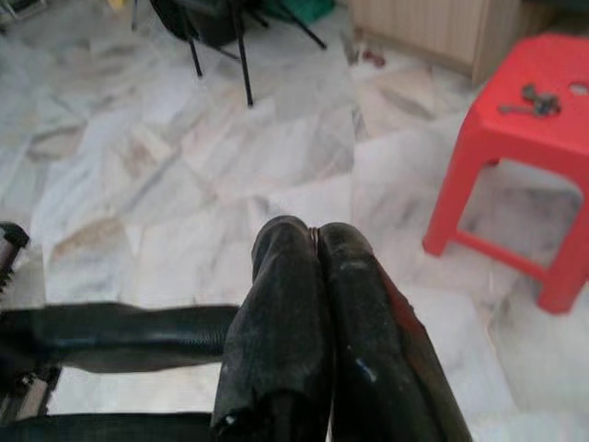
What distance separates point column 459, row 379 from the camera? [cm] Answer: 78.2 centimeters
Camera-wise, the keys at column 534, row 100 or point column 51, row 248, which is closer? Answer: the keys at column 534, row 100
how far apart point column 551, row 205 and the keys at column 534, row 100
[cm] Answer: 46.9 centimeters
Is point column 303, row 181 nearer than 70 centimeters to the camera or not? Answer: nope
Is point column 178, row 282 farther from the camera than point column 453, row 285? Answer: yep
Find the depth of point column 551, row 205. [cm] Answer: 93.8 centimeters
